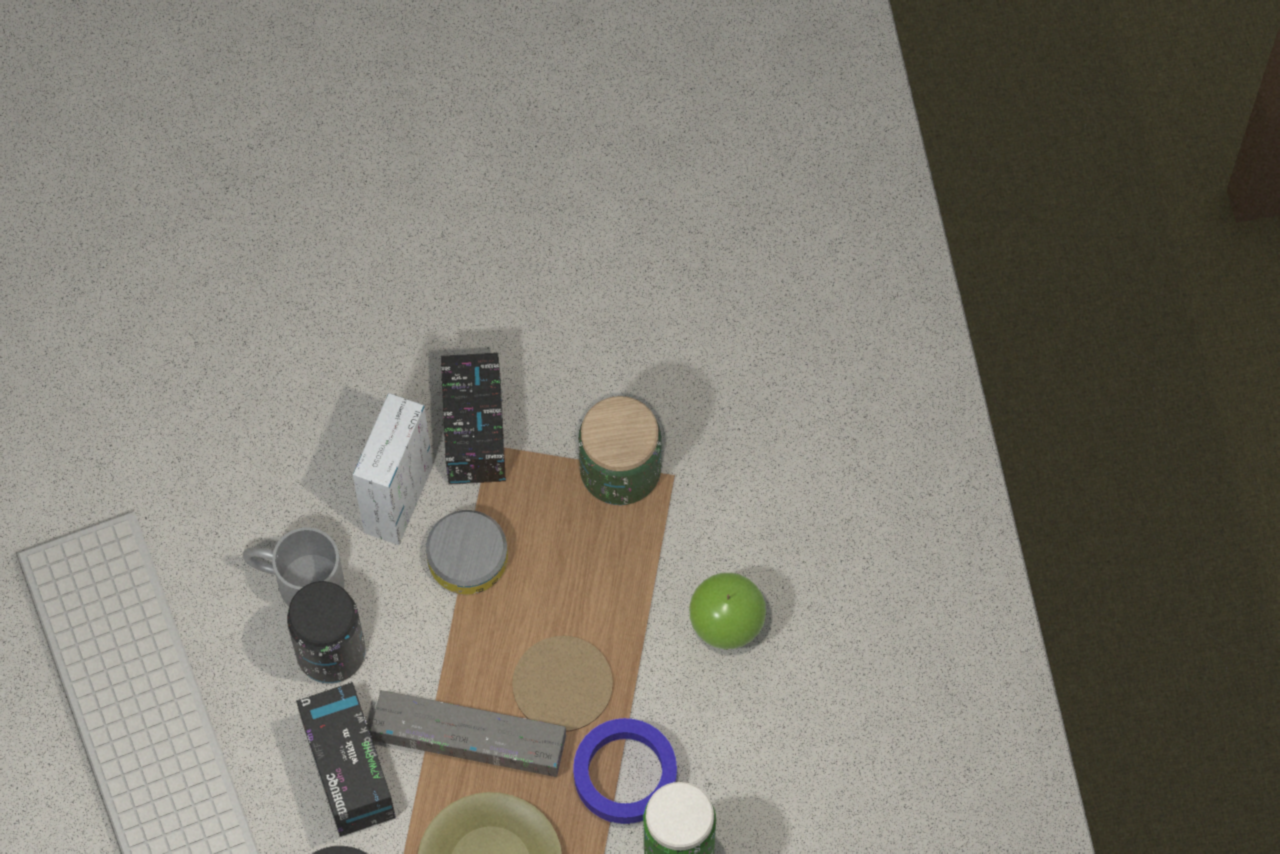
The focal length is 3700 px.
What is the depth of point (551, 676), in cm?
384.2
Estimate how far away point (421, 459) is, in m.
3.866
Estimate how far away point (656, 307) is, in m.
4.011
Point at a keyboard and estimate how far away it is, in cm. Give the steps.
Location: (135, 693)
Edges: (77, 725), (196, 682)
Size in the image = √((196 − 77)² + (725 − 682)²) = 127 px
Actual size ≈ 13.0 cm
Distance = focal length × actual size / size in the image = 3700 × 13.0 / 127 = 378.7 cm
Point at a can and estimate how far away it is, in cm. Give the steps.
Location: (467, 552)
Edges: (467, 510), (467, 594)
Size in the image = 594 − 510 = 84 px
Actual size ≈ 9.0 cm
Distance = focal length × actual size / size in the image = 3700 × 9.0 / 84 = 396.4 cm
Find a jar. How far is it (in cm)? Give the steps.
Location: (326, 632)
Edges: (291, 639), (360, 624)
Size in the image = √((360 − 291)² + (639 − 624)²) = 71 px
Actual size ≈ 7.1 cm
Distance = focal length × actual size / size in the image = 3700 × 7.1 / 71 = 370.0 cm
